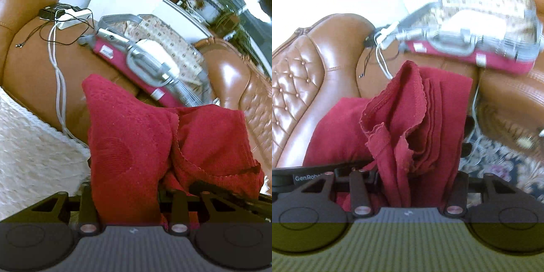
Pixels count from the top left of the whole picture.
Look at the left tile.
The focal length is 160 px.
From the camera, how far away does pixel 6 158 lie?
0.38m

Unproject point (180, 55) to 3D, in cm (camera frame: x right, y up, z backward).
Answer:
(21.8, 40.1, -67.5)

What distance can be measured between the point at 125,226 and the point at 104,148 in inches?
1.92

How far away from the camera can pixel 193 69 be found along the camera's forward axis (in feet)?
2.29

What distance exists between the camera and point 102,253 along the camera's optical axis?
0.138 ft

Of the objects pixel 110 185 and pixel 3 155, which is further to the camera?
pixel 3 155

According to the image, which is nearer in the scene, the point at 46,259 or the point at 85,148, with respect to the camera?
the point at 46,259

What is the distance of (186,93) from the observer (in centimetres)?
44.4

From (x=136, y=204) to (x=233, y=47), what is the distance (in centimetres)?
142.9

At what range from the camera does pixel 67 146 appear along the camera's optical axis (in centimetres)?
51.0

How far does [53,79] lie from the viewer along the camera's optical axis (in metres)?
0.46

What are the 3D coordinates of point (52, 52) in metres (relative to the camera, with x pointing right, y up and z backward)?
(-0.305, 0.314, -0.456)

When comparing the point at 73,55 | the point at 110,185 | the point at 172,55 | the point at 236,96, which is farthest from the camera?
the point at 236,96

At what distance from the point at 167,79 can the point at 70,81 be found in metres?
0.32

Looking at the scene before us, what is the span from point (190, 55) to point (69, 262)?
83.6 cm

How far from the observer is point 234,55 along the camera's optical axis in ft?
2.97

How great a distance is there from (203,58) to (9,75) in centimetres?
112.6

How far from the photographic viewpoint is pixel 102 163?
8.9 centimetres

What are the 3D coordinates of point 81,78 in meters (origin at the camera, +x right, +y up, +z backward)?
(-0.185, 0.201, -0.487)

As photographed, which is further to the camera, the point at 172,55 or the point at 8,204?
the point at 172,55

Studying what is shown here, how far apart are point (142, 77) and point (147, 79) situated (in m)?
0.02

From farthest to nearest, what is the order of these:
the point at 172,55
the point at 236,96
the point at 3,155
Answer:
the point at 236,96
the point at 172,55
the point at 3,155

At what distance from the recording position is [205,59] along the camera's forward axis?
93.8cm
